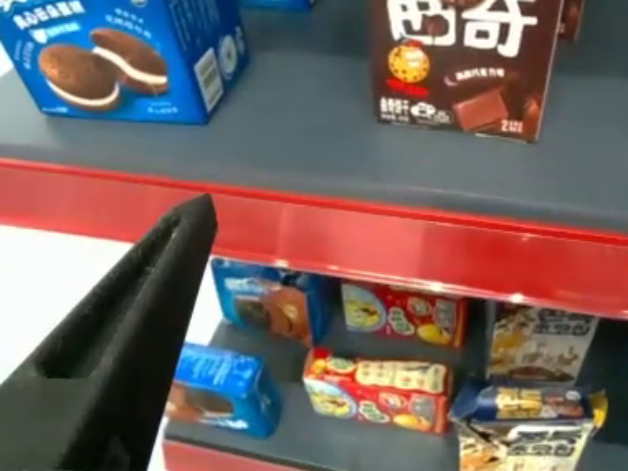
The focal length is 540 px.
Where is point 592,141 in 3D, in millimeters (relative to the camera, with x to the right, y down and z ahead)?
(144, -49, 265)

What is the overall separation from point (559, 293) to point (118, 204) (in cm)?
23.1

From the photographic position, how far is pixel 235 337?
652mm

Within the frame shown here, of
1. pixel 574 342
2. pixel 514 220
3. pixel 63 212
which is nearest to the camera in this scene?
pixel 514 220

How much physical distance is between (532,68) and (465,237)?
0.284ft

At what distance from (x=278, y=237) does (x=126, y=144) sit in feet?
0.332

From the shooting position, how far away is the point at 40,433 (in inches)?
2.88

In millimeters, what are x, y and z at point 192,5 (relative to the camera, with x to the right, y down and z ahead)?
(-61, -117, 288)

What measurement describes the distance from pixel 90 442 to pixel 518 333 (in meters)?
0.497

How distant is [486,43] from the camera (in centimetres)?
24.9

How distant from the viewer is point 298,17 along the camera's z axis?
1.290 feet

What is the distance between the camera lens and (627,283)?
0.229 meters

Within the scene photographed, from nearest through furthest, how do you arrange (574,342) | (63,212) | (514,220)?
(514,220) → (63,212) → (574,342)

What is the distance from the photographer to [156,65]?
0.957ft

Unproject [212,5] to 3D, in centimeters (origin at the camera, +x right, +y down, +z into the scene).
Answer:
(-5.4, -12.5, 30.6)

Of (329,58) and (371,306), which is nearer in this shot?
(329,58)

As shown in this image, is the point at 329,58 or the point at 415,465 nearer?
the point at 329,58

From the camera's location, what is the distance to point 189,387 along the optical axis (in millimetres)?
545

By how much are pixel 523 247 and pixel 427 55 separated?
0.343ft

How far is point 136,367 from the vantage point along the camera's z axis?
0.089 meters

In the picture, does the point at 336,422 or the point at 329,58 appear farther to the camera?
the point at 336,422

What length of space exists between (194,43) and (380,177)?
0.400ft

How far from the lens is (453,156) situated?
0.269 meters
